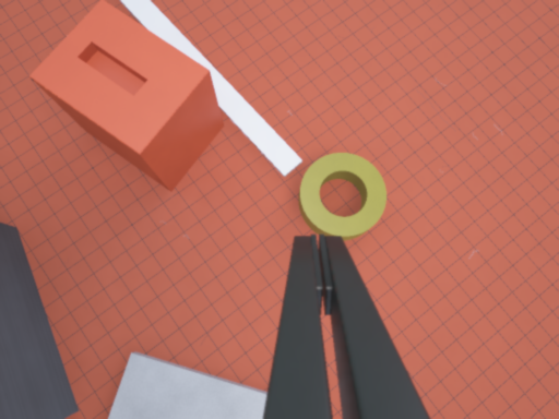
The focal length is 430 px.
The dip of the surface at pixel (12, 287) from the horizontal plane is 90°.
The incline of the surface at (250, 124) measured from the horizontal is 0°.
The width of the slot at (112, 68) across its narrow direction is 12mm.
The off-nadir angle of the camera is 13°.
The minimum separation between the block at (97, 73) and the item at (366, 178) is 71mm.
